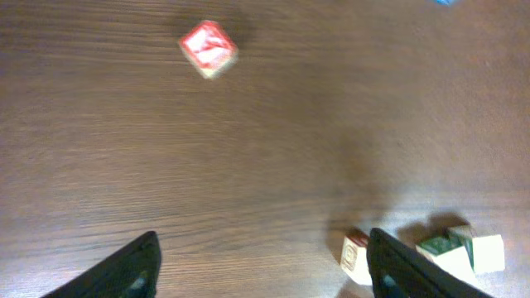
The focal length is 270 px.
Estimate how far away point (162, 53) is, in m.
0.235
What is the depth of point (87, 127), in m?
0.227
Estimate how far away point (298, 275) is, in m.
0.253
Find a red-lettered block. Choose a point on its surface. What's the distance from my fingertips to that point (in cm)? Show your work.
Where the fingertips would meet: at (263, 244), depth ≈ 9.5 cm
Red-lettered block: at (209, 48), depth ≈ 21.0 cm
Ahead = object depth − fingertip depth = 21.0 − 9.5 = 11.5 cm
Right of the fingertips ≈ -4.3 cm
Down from the fingertips ≈ -11.3 cm
Distance = √(ahead² + right² + down²) = √(11.5² + (-4.3)² + (-11.3)²) = 16.7 cm
